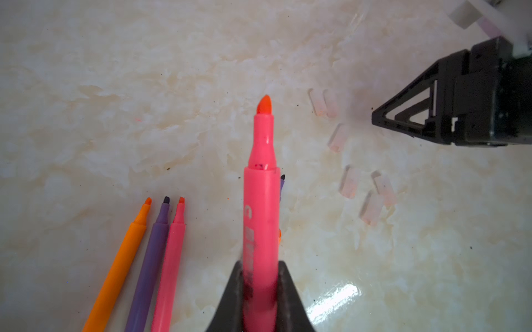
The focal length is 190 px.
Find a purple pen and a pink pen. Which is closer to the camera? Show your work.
Purple pen: pixel (154, 254), depth ≈ 18.0 cm
Pink pen: pixel (261, 172), depth ≈ 7.1 cm
Depths: 7.1 < 18.0
Answer: pink pen
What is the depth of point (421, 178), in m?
0.26
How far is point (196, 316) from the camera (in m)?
0.18
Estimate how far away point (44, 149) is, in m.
0.21
